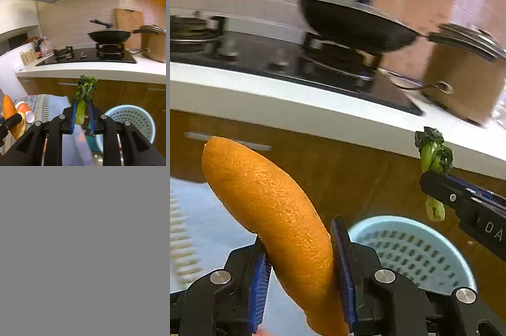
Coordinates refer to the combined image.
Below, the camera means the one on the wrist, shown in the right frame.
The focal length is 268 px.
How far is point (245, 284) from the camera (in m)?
0.08
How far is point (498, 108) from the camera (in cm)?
60.6
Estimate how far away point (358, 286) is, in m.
0.07
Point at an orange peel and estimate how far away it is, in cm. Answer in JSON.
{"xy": [278, 220], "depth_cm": 9.4}
